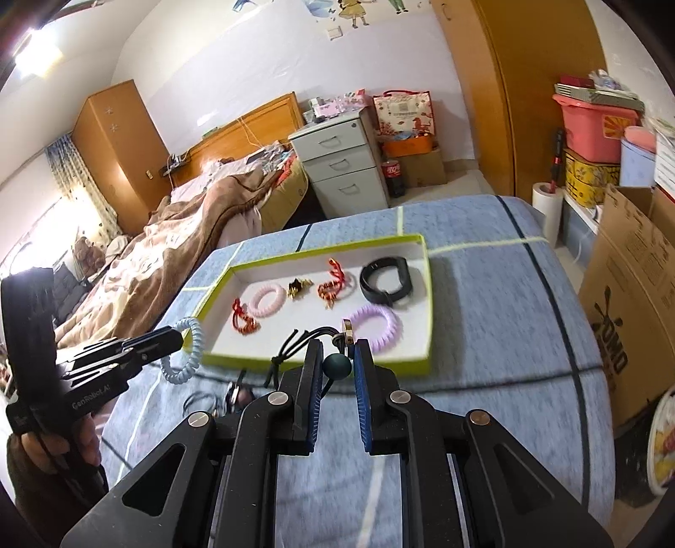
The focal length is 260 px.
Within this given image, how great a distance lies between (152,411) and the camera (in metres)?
0.247

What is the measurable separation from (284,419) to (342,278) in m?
0.227

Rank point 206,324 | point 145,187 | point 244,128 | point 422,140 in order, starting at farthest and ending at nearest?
point 145,187
point 244,128
point 422,140
point 206,324

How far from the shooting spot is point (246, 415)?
67mm

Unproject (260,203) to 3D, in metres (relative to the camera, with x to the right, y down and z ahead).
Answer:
(-0.331, -0.354, 1.081)

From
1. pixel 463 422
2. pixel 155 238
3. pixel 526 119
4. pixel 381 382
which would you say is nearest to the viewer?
pixel 463 422

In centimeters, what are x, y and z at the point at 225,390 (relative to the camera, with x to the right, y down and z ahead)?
(-11.8, 11.5, 24.3)

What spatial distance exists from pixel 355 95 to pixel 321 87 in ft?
0.967

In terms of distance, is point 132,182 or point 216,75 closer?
point 216,75

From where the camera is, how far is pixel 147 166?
1750mm

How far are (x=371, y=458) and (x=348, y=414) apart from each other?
0.043 m

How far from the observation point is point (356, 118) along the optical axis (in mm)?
1077

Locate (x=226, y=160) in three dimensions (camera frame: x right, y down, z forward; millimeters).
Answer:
(-857, -959, 1744)

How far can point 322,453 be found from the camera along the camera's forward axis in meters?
0.168

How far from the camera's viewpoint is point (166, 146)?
1.888 m

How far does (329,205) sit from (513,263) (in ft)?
4.429

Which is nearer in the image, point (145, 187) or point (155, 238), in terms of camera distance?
point (155, 238)

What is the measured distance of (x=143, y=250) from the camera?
121.5cm

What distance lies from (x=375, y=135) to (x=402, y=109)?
239 mm

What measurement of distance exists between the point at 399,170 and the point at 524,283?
4.569ft

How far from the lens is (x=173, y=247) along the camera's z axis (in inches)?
38.40

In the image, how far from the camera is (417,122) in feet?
4.148
